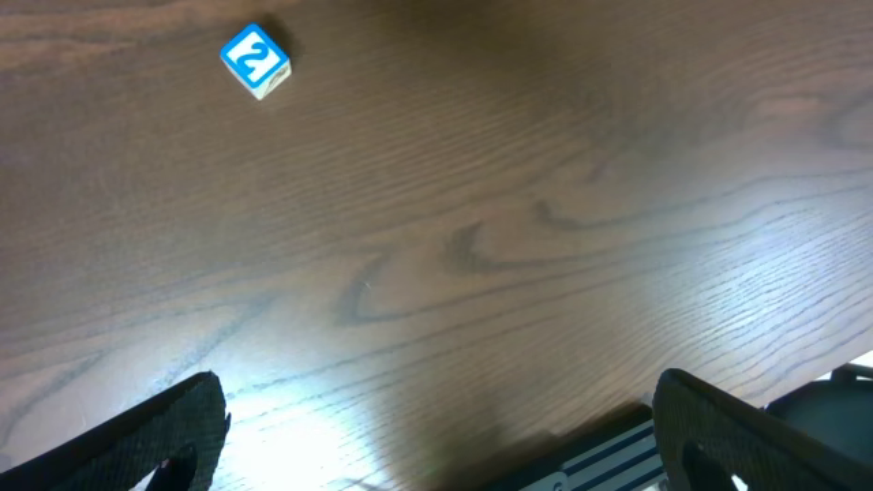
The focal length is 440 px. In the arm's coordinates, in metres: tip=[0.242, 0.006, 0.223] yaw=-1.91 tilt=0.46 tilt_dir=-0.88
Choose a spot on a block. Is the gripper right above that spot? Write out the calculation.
Block: pixel (255, 60)
Going straight down, the gripper lands at: (353, 279)
Offset right in the image: about -0.061 m
Offset up in the image: about 0.140 m
Image right, in the arm's axes = (cos(yaw), sin(yaw)) = (cos(-1.91), sin(-1.91)) = (-0.333, -0.943)
Image up, in the arm's axes = (-sin(yaw), cos(yaw)) = (0.943, -0.333)
Move = offset right * image right + offset up * image up = -0.061 * (-0.333, -0.943) + 0.140 * (0.943, -0.333) = (0.152, 0.011) m
New position = tip + move = (0.242, 0.006) + (0.152, 0.011) = (0.394, 0.017) m
Length of the move = sqrt(0.152^2 + 0.011^2) = 0.152 m
Lined up (within 0.02 m)? 0.152 >= 0.02, so no
